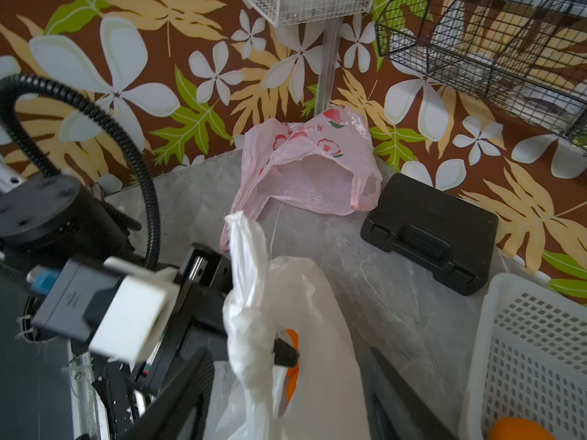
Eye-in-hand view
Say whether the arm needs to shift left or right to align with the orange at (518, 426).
Right
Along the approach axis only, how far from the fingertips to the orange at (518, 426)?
Approximately 0.112 meters
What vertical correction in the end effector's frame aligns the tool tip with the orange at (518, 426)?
Down by 0.276 meters
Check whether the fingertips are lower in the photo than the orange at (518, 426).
No
